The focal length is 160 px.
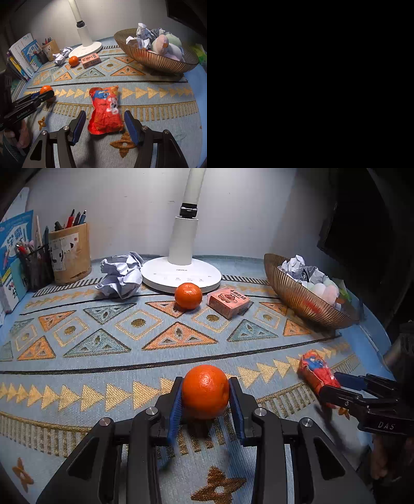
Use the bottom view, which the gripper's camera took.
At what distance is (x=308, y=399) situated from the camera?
0.154 metres

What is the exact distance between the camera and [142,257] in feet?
1.074

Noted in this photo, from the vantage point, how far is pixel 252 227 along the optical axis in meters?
0.339

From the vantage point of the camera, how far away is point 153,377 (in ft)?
0.469

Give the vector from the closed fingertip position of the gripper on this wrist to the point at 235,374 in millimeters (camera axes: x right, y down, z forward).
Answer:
(32, 1, 33)

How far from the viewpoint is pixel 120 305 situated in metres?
0.205

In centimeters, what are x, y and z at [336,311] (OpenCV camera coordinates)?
(21.6, -4.7, 19.2)

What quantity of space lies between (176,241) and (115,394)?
0.927 ft

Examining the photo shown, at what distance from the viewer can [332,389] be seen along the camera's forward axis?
125 millimetres

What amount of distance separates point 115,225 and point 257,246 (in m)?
0.384

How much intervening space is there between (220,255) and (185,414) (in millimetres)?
397

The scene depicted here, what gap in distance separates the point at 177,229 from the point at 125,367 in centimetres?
26.2

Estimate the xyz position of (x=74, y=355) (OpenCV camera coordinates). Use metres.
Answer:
(-0.147, 0.017, 0.134)

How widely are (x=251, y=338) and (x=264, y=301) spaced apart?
0.128m

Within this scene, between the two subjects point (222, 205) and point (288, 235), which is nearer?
point (222, 205)

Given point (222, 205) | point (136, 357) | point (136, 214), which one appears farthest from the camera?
point (222, 205)

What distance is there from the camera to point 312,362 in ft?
0.554

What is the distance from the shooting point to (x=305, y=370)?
16.9 cm

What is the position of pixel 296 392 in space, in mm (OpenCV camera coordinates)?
(109, 62, 160)

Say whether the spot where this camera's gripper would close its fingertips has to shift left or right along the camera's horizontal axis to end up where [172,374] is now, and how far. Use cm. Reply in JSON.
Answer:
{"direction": "left", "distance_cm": 3.1}

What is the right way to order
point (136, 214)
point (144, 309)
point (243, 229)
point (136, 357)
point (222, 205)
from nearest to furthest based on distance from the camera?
point (136, 357) → point (144, 309) → point (136, 214) → point (222, 205) → point (243, 229)

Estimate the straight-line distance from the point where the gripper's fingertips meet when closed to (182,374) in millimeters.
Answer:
31

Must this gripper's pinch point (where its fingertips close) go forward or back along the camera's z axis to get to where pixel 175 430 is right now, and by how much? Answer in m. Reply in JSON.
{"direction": "back", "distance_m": 0.058}

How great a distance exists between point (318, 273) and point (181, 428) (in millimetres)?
398

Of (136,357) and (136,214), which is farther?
(136,214)

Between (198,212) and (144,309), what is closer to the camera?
(144,309)

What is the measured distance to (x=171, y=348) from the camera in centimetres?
17.2
